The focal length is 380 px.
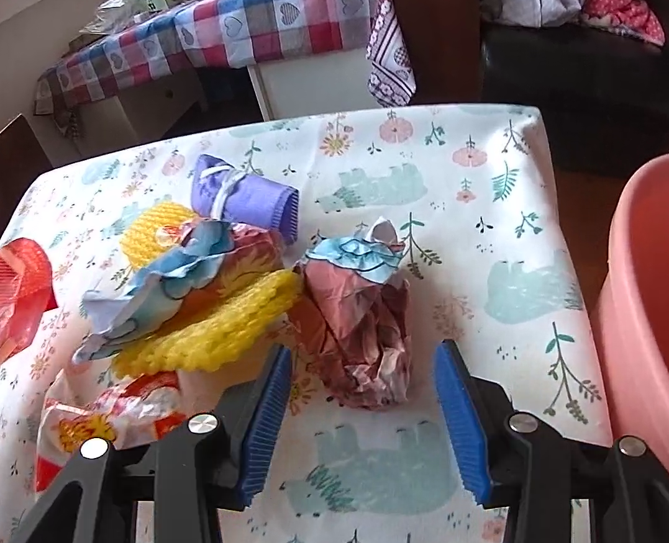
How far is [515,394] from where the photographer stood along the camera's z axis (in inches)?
5.33

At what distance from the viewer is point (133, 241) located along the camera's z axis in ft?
0.722

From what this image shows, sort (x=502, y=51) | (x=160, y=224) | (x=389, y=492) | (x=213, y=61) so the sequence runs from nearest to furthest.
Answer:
(x=389, y=492) < (x=160, y=224) < (x=502, y=51) < (x=213, y=61)

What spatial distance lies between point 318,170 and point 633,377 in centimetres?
21.7

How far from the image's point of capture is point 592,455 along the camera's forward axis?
59 mm

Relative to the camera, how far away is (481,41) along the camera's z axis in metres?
0.675

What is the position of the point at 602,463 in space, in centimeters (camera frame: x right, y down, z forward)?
(5.3, 4.0, 5.6)

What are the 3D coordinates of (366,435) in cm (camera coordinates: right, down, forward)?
(1.2, 6.5, 14.2)

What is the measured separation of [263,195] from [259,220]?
0.014 meters

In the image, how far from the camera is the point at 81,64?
36.42 inches

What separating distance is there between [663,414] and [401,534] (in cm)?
9.8

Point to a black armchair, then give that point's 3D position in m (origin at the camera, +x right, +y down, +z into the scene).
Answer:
(584,70), at (0.544, -0.441, 0.621)

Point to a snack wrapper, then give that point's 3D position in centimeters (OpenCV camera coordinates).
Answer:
[113,415], at (-8.3, 5.4, 11.7)

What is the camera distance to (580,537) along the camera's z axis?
3.55 inches

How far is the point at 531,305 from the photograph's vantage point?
0.503 ft

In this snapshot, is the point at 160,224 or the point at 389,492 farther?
the point at 160,224

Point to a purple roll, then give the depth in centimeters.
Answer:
(243, 198), 20.6 centimeters

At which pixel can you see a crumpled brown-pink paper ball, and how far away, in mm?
[361,328], 139 mm

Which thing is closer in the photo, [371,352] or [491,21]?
[371,352]

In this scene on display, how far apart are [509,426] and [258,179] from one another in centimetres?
18.1

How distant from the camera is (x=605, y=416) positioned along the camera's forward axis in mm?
112

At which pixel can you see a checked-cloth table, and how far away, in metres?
(250,24), 0.777 metres
